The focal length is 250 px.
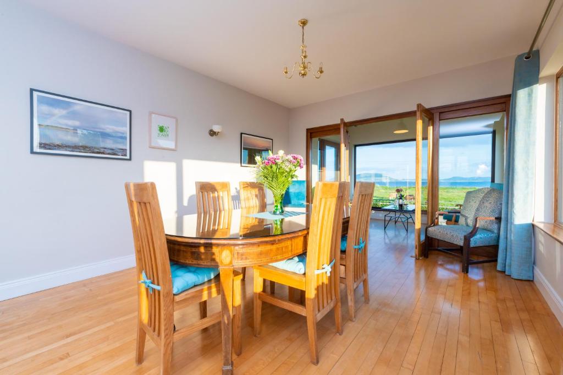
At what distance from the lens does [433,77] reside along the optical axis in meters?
3.90

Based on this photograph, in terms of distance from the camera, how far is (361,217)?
204 centimetres

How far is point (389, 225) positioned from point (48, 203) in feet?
20.5

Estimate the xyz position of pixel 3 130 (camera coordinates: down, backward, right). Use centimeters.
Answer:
(-51, -228, -252)

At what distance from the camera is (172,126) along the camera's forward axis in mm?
3523

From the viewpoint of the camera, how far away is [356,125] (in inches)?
190

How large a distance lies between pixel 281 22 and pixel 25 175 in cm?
293

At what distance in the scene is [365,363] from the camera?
1.51 meters

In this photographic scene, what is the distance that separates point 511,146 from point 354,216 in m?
2.48

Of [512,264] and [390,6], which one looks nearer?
[390,6]

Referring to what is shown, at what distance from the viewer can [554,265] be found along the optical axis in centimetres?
219

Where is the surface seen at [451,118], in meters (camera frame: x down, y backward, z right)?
(-1.03, -3.79, 2.55)

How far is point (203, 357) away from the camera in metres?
1.57

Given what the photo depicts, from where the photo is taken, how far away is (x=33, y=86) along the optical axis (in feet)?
7.98

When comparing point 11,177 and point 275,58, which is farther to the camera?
point 275,58

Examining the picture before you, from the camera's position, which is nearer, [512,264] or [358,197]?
[358,197]

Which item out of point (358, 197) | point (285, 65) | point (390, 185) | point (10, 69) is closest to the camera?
point (358, 197)

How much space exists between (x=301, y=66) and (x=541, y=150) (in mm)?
2775

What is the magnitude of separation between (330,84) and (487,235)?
314cm

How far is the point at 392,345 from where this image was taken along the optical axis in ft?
5.47

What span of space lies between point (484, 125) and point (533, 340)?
3037 millimetres

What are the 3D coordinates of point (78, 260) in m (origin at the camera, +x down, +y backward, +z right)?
(0.80, -2.75, -2.21)

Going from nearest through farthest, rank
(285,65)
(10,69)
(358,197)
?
(358,197) < (10,69) < (285,65)
